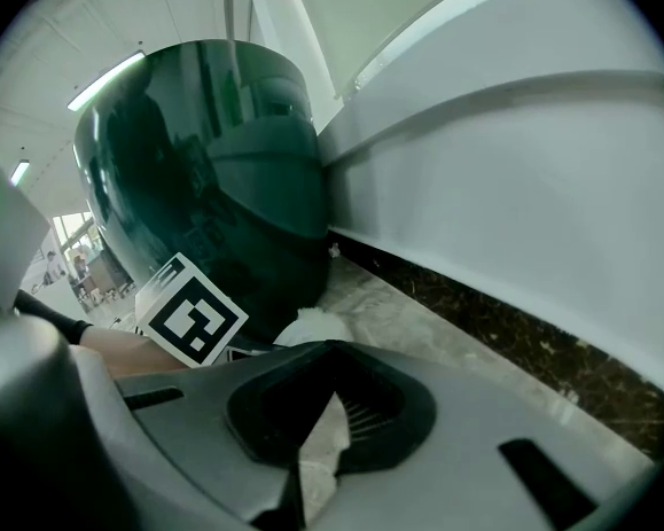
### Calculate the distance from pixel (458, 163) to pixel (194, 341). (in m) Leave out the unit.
0.346

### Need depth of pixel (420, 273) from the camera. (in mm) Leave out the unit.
300

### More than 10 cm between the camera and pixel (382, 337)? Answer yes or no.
yes

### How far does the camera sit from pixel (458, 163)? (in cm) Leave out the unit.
16.5

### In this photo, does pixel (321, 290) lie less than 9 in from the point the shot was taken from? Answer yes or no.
no

